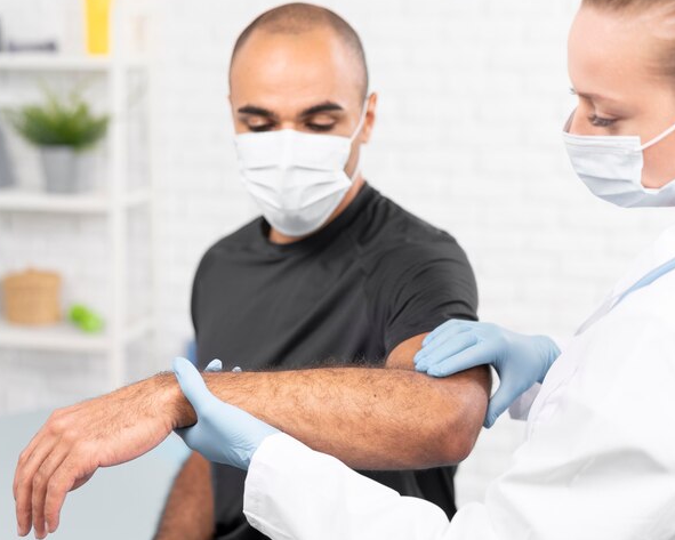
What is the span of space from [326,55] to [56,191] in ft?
6.71

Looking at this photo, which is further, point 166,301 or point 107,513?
point 166,301

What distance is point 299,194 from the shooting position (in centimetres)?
162

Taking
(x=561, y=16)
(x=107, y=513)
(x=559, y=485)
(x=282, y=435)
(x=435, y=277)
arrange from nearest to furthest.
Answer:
1. (x=559, y=485)
2. (x=282, y=435)
3. (x=435, y=277)
4. (x=107, y=513)
5. (x=561, y=16)

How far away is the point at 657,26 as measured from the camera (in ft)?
3.32

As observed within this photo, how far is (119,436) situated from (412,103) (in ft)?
7.69

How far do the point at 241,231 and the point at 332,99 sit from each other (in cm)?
40

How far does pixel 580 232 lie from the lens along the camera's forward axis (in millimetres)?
3197

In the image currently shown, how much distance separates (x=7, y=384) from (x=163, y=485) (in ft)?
6.22

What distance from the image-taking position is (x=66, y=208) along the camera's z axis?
3319 millimetres

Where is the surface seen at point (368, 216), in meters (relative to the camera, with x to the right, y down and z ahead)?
(0.05, -0.09, 1.62)

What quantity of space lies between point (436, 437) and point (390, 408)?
0.23 ft

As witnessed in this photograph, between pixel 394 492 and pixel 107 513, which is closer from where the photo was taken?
pixel 394 492

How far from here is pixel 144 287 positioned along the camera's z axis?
3635 mm

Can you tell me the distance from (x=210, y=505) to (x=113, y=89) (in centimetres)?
192

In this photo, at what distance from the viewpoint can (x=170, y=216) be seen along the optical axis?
11.6 ft

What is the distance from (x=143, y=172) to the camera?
3.55 meters

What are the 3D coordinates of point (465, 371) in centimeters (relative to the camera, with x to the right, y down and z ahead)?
(17, 13, 129)

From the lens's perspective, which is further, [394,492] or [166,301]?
[166,301]

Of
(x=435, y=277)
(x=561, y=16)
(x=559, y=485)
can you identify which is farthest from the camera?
(x=561, y=16)

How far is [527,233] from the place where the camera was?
324 cm

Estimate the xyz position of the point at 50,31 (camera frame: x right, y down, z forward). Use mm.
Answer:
(-1036, -862, 3522)

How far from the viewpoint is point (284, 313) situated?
1.61 m
